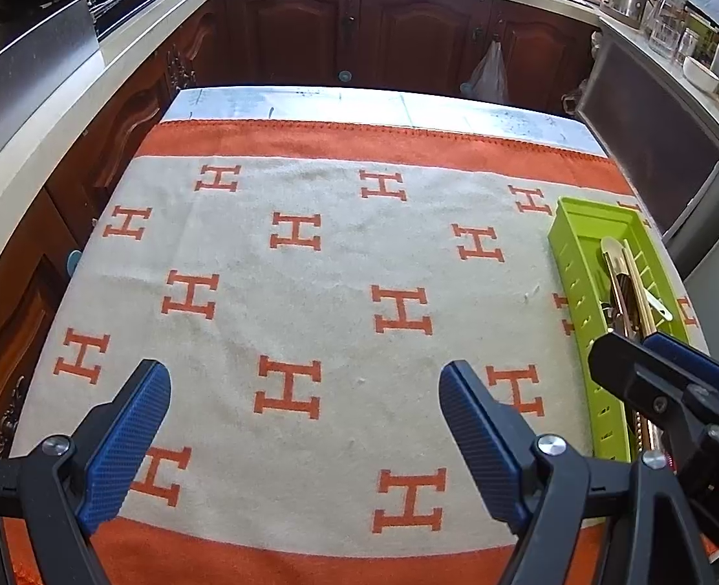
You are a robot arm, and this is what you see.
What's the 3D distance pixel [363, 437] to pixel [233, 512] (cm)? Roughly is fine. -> 10 cm
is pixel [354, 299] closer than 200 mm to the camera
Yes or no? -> no
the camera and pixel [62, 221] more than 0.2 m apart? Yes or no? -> yes
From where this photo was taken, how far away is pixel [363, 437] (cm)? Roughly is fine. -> 27 cm
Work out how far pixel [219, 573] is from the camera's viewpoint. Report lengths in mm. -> 198 mm
